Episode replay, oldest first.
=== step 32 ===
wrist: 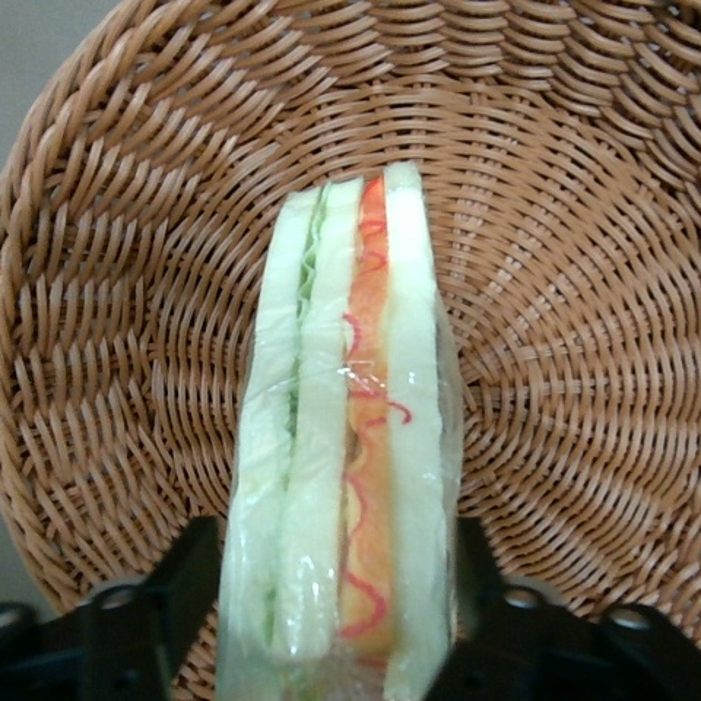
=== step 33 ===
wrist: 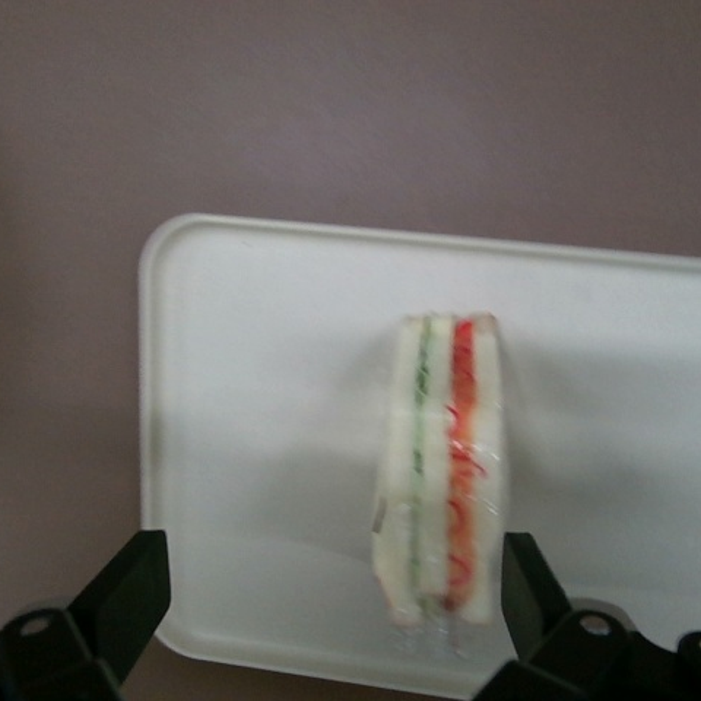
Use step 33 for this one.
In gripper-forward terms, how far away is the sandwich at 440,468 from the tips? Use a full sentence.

The approach-axis offset between the TCP and the sandwich at 440,468 is 0.081 metres.

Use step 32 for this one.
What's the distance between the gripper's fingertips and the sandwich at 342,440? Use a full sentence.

Measured at the fingertips, my distance to the sandwich at 342,440 is 0.046 metres.

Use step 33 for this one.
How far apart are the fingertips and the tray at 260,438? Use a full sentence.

The gap from the gripper tips to the tray at 260,438 is around 0.169 metres.

